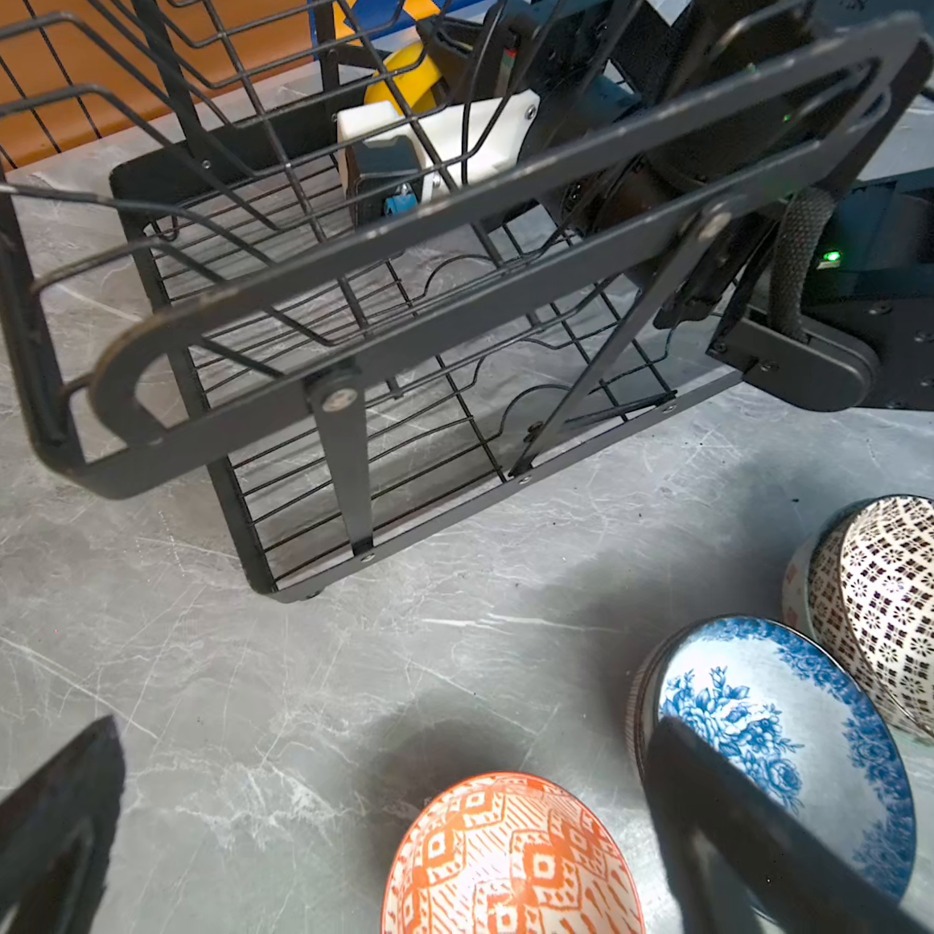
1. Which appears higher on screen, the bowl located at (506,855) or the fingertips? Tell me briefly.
In the frame, the fingertips appear higher than the bowl located at (506,855).
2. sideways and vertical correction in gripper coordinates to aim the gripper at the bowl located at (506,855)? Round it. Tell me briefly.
You'd move 6 cm to the right and 23 cm down.
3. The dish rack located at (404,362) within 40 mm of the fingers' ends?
Nope.
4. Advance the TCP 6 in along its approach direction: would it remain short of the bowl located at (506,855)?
Nope.
